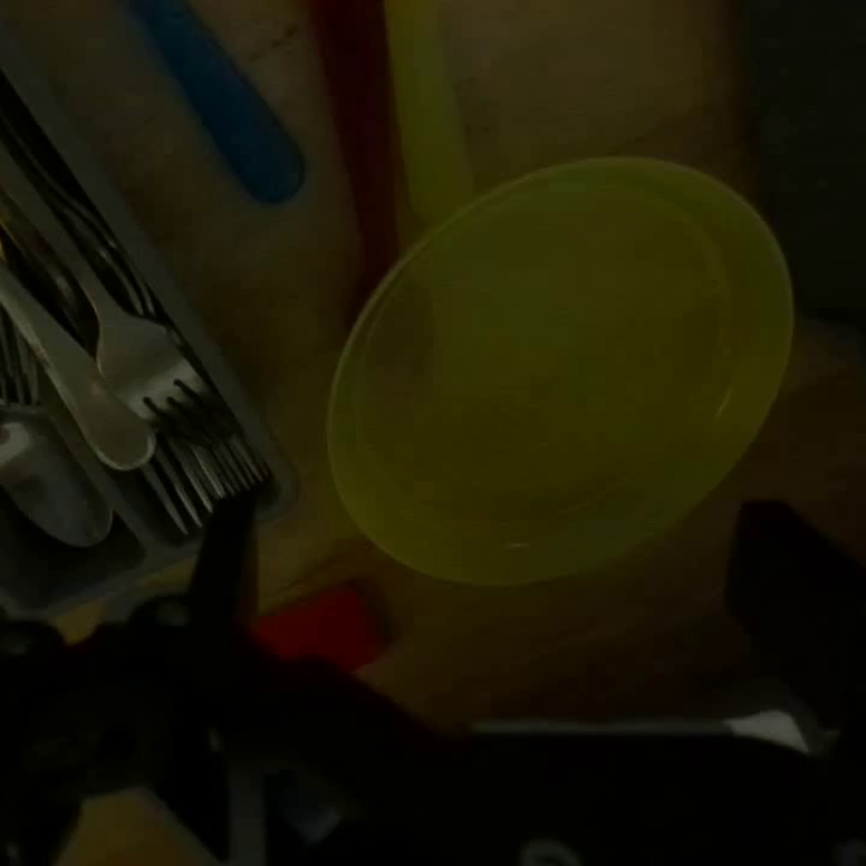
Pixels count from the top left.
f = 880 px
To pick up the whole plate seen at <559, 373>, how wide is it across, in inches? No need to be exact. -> 7 in
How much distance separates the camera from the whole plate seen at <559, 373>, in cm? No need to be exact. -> Estimated at 36 cm.
